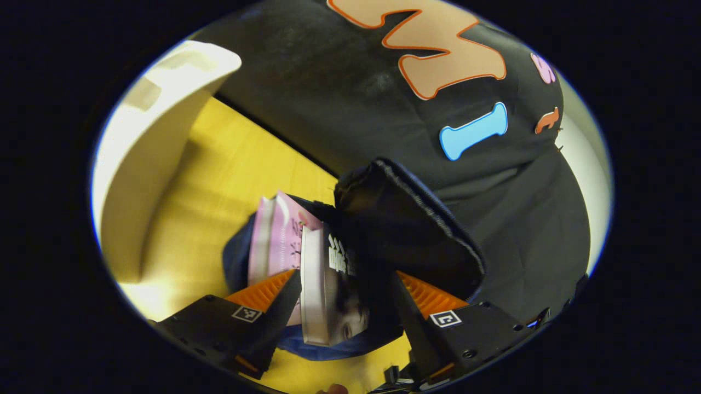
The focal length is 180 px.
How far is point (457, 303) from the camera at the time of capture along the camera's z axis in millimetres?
72

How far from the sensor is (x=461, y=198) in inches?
20.84

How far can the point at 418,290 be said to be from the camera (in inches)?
3.87

